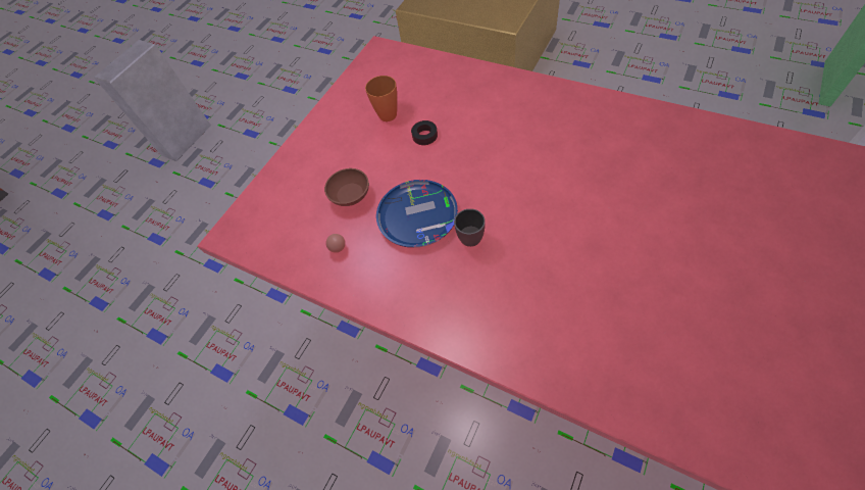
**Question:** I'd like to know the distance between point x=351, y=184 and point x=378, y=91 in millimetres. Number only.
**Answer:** 246

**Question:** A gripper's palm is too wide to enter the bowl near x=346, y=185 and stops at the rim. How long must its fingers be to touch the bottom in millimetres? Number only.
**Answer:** 28

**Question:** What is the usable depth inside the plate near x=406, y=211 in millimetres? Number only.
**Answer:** 13

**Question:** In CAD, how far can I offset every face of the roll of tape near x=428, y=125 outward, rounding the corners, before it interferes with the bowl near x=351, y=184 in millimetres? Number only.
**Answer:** 148

